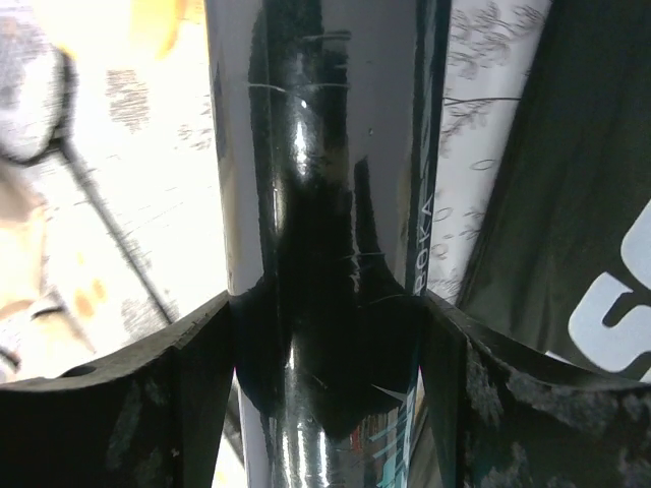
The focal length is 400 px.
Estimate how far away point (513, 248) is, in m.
0.189
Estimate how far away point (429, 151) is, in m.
0.100
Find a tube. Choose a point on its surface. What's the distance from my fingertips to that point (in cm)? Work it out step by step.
Where the fingertips would meet: pixel (324, 300), depth ≈ 14.9 cm
Tube: pixel (329, 85), depth ≈ 8.6 cm
Forward = object depth - fingertip depth = 8.6 - 14.9 = -6.3 cm
Right of the fingertips ≈ 0.2 cm
Down from the fingertips ≈ -5.5 cm
Straight-line distance = √(forward² + right² + down²) = √((-6.3)² + 0.2² + (-5.5)²) = 8.4 cm
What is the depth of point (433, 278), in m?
0.216
